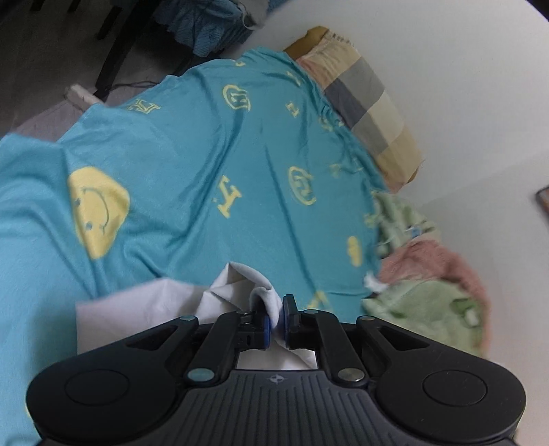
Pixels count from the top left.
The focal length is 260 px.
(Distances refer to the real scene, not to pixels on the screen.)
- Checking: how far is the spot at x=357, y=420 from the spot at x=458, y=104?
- approx 1.425 metres
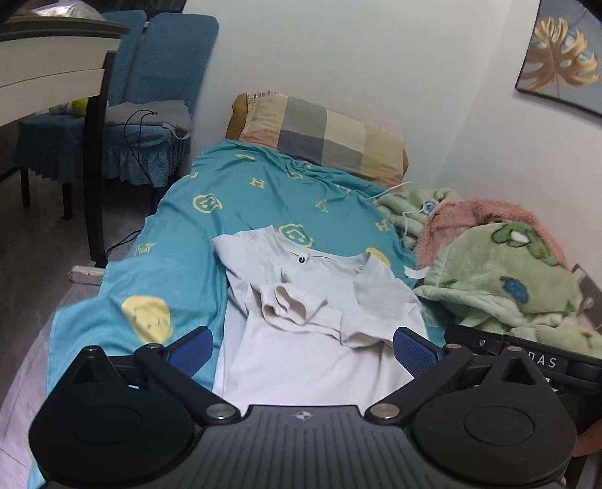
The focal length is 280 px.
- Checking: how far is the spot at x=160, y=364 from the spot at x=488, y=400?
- approx 0.098 metres
